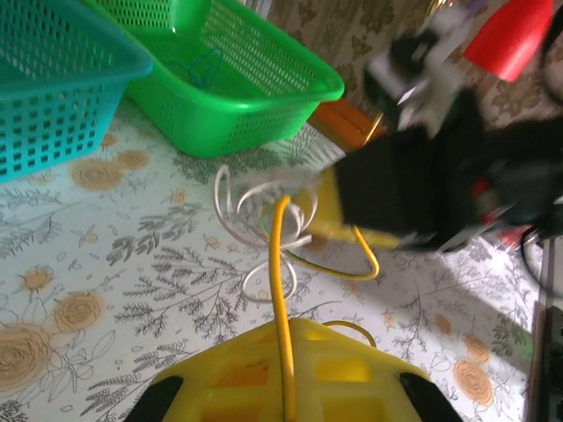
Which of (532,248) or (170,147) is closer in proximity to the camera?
(170,147)

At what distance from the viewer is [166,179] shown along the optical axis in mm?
352

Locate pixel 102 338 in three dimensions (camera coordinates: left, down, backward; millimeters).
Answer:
(121, 85, -225)

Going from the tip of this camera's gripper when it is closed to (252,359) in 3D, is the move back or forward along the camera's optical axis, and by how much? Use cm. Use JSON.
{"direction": "back", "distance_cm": 2.2}

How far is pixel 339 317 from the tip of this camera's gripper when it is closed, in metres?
0.23

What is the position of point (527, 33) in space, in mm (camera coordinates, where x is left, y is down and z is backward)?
(-319, -234, -446)

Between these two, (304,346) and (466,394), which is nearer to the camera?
(304,346)

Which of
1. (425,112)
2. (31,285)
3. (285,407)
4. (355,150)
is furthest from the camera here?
(31,285)

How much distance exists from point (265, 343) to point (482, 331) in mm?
370

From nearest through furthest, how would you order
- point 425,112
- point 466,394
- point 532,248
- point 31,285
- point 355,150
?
1. point 355,150
2. point 425,112
3. point 31,285
4. point 466,394
5. point 532,248

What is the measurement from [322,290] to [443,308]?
0.14 metres

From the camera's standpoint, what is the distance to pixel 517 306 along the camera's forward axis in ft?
1.36

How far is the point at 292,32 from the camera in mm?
739

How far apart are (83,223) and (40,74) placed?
0.19 meters

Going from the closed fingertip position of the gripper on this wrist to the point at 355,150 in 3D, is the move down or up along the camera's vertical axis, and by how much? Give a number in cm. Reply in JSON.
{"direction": "up", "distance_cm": 6.7}

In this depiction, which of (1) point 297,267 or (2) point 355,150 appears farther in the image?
(1) point 297,267

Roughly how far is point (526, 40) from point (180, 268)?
51.7cm

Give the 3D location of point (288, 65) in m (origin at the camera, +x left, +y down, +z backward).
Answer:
(-0.005, -0.218, -0.508)

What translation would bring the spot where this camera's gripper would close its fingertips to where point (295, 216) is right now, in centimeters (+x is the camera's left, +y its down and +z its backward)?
(-0.4, -3.1, -10.0)

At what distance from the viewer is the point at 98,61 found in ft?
1.04

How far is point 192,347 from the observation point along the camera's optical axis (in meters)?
0.24

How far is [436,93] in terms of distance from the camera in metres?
0.20

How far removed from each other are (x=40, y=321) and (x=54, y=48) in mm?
272

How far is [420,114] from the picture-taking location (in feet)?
0.71

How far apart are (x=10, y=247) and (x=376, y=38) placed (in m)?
0.65

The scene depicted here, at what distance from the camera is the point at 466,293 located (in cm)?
39.7

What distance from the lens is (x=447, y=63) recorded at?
0.19 metres
